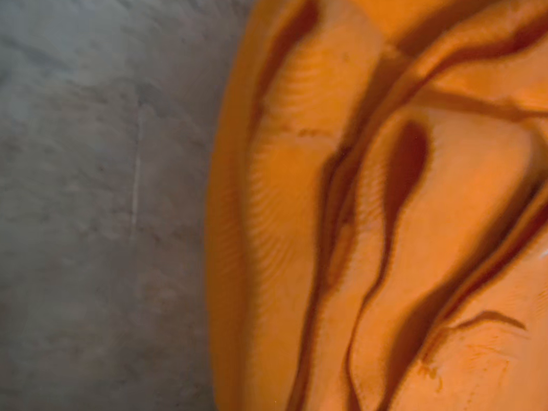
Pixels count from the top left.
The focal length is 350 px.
What's the depth to the spot at (x=391, y=383)?
[A] 13.2 centimeters
[B] 19.4 centimeters
[C] 8.9 centimeters
C
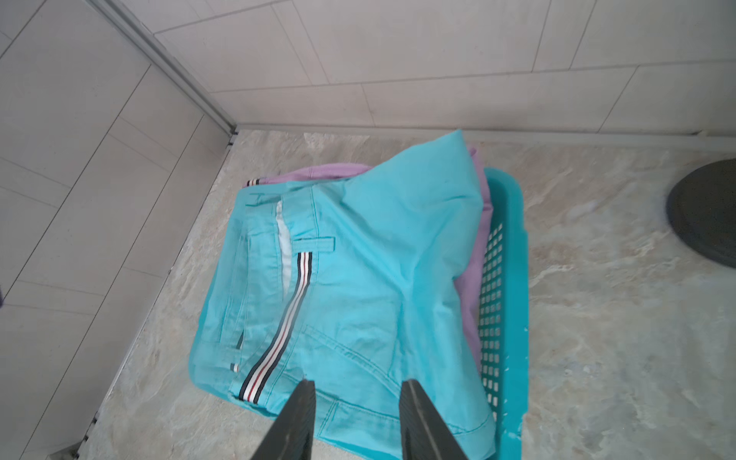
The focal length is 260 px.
What's the depth to the spot at (x=390, y=96)?
[A] 78.5 centimeters
[B] 20.6 centimeters
[C] 153.1 centimeters
[D] 40.3 centimeters
D
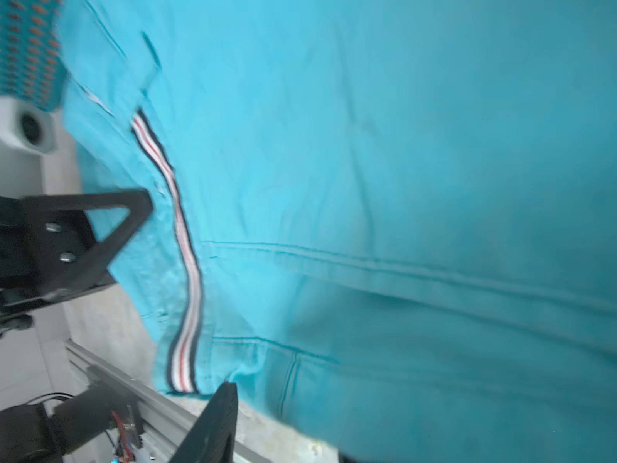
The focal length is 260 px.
What's the depth to the spot at (x=306, y=49)?
[A] 6.7 centimeters
[B] 13.2 centimeters
[C] 9.4 centimeters
[D] 4.8 centimeters
C
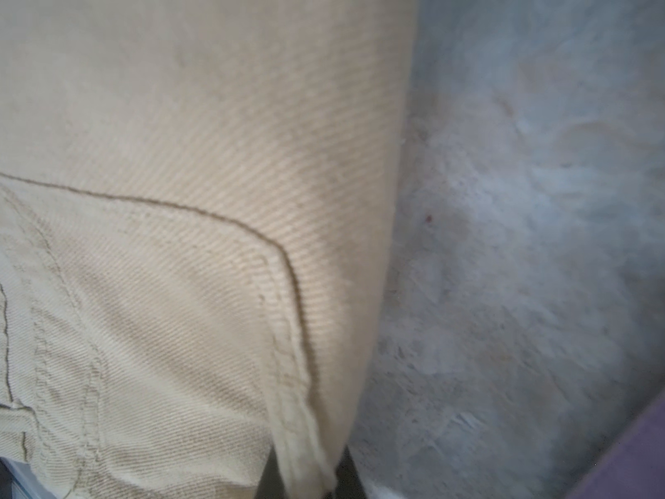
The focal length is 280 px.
What's the depth to the spot at (x=585, y=482)?
[A] 2.3 centimeters
[B] 6.9 centimeters
[C] 1.3 centimeters
[D] 4.0 centimeters
B
